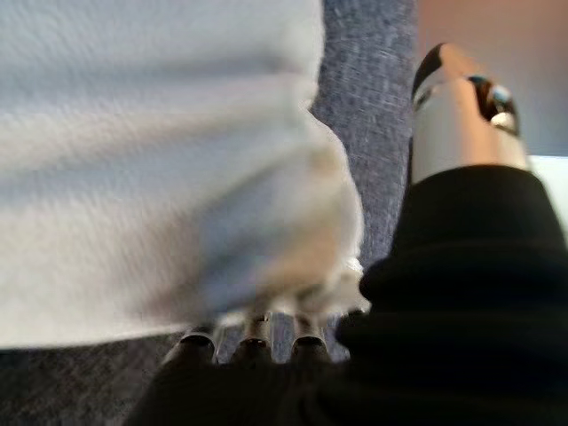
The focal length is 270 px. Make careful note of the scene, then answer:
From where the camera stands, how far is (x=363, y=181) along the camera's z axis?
0.275 meters

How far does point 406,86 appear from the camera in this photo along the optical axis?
0.866ft

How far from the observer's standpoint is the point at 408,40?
25.1 cm

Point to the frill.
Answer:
(151,151)

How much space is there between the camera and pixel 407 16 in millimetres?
243
